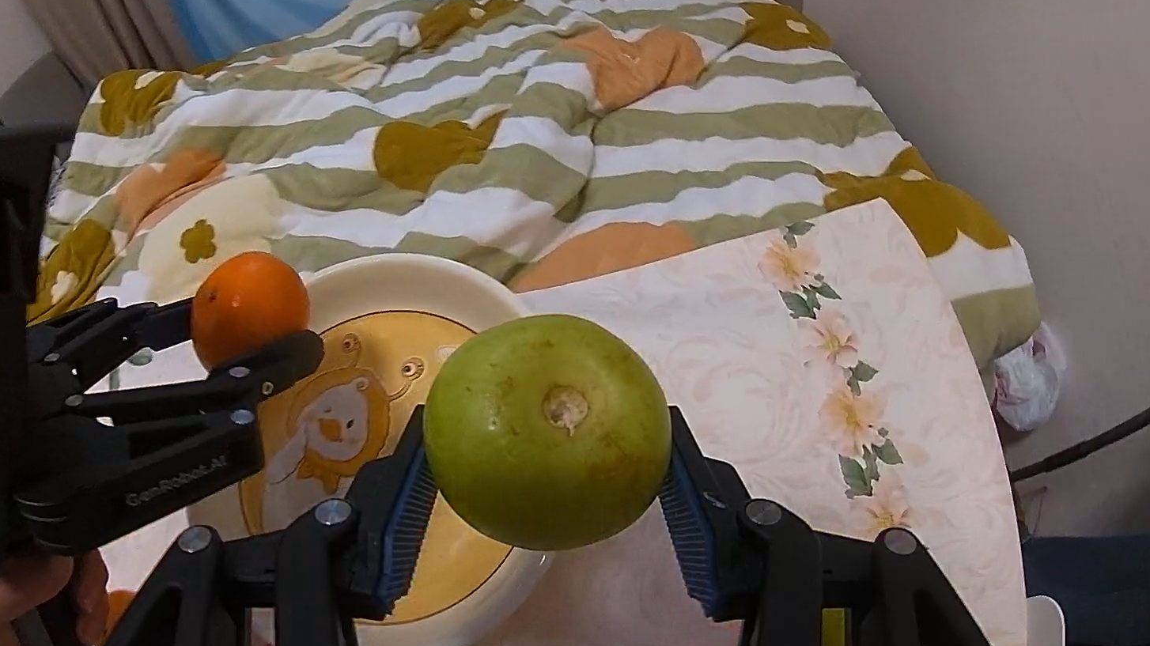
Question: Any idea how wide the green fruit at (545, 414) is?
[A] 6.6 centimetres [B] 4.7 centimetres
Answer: B

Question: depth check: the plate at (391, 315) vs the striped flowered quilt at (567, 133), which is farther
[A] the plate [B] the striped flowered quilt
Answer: B

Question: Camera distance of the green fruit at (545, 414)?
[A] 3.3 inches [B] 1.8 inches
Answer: A

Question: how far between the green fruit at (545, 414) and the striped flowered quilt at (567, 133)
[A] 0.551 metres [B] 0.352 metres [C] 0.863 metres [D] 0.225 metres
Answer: A

